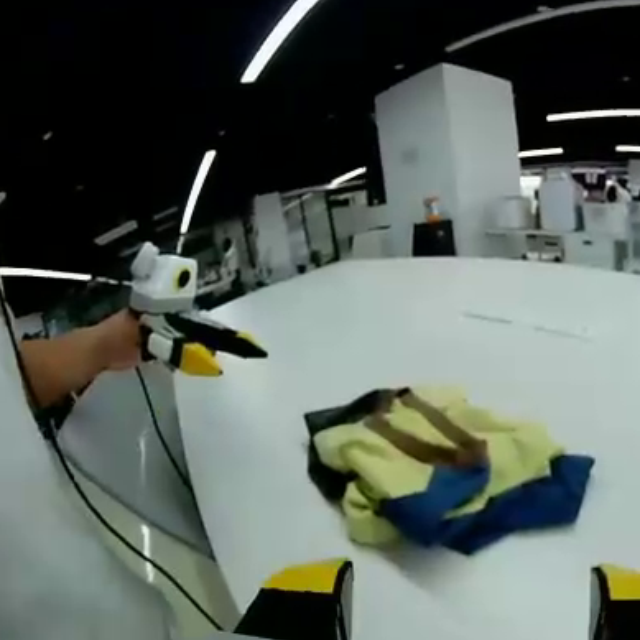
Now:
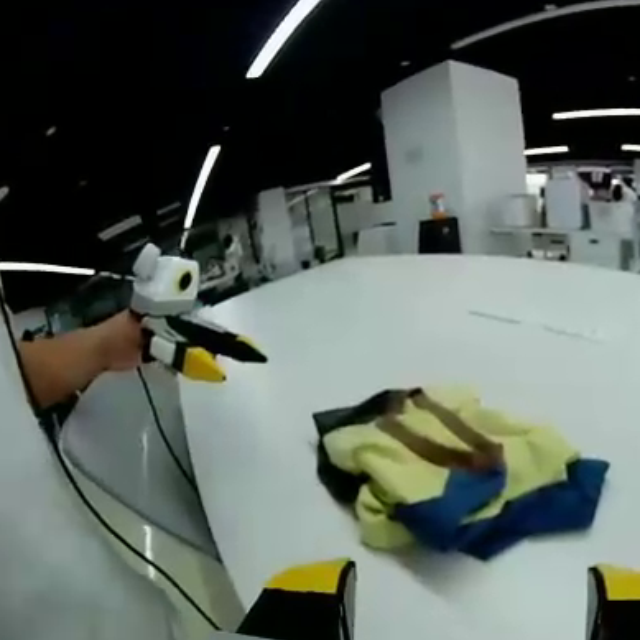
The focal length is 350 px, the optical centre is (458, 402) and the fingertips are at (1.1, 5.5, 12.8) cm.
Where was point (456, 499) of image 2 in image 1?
[440, 494]
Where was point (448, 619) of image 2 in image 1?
[435, 614]
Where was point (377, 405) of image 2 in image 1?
[366, 404]
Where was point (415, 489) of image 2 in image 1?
[399, 485]
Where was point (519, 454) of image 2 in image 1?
[503, 451]
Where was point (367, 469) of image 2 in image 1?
[355, 467]
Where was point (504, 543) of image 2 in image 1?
[488, 538]
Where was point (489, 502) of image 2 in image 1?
[473, 498]
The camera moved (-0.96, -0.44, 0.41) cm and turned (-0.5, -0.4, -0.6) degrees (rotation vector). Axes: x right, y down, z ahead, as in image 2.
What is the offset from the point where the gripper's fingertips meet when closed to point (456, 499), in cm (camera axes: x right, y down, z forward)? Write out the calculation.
In image 1: (440, 494)
Lens distortion: too large to triangulate
Depth by eye ~ 23.4 cm
Right of the camera ~ -0.1 cm
Down from the camera ~ 6.7 cm
From the fingertips = (right, down, depth) - fingertips = (-0.1, 6.7, 23.4) - (1.1, 5.5, 12.8) = (-1.2, 1.2, 10.6) cm
Between the fingers? no
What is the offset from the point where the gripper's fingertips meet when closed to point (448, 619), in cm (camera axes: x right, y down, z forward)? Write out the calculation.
In image 1: (435, 614)
Lens distortion: too large to triangulate
Depth by eye ~ 18.8 cm
Right of the camera ~ -0.6 cm
Down from the camera ~ 13.5 cm
From the fingertips = (right, down, depth) - fingertips = (-0.6, 13.5, 18.8) - (1.1, 5.5, 12.8) = (-1.7, 8.0, 6.0) cm
Between the fingers? no
